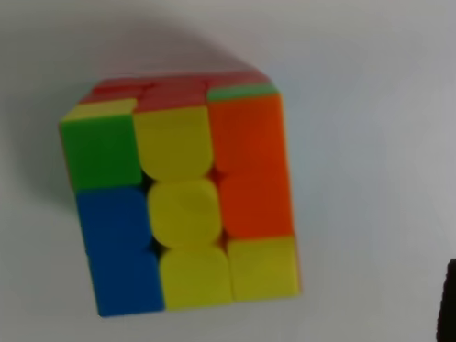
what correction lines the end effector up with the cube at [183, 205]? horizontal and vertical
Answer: 0.6 cm left; 1.1 cm up
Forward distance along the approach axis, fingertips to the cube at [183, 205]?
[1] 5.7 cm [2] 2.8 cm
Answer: [2] 2.8 cm
